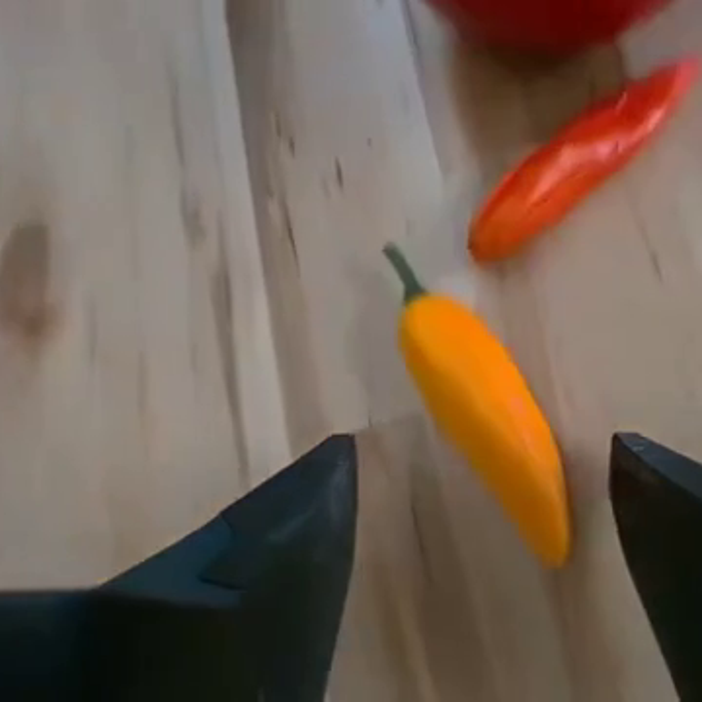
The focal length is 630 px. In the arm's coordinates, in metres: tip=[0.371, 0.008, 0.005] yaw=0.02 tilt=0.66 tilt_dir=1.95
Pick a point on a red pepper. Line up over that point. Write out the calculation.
Red pepper: pixel (582, 156)
Going straight down, the gripper lands at: (498, 461)
Offset right in the image ≈ 0.017 m
Offset up in the image ≈ 0.056 m
Image right, in the arm's axes = (cos(yaw), sin(yaw)) = (cos(0.02), sin(0.02)) = (1.000, 0.020)
Image up, in the arm's axes = (-sin(yaw), cos(yaw)) = (-0.020, 1.000)
Move = offset right × image right + offset up × image up = 0.017 × (1.000, 0.020) + 0.056 × (-0.020, 1.000) = (0.016, 0.056) m
Target = tip + move = (0.371, 0.008) + (0.016, 0.056) = (0.387, 0.064) m
Distance to move = √(0.016² + 0.056²) = 0.058 m
Lined up before moving (within 0.02 m)? 0.058 ≥ 0.02, so no
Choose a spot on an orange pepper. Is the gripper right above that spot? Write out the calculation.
Orange pepper: pixel (482, 414)
Going straight down, the gripper lands at: (498, 461)
Offset right in the image ≈ -0.003 m
Offset up in the image ≈ 0.008 m
Image right, in the arm's axes = (cos(yaw), sin(yaw)) = (cos(0.02), sin(0.02)) = (1.000, 0.020)
Image up, in the arm's axes = (-sin(yaw), cos(yaw)) = (-0.020, 1.000)
Move = offset right × image right + offset up × image up = -0.003 × (1.000, 0.020) + 0.008 × (-0.020, 1.000) = (-0.003, 0.008) m
Target = tip + move = (0.371, 0.008) + (-0.003, 0.008) = (0.368, 0.016) m
Distance to move = √((-0.003)² + 0.008²) = 0.009 m
Lined up (within 0.02 m)? 0.009 < 0.02, so yes
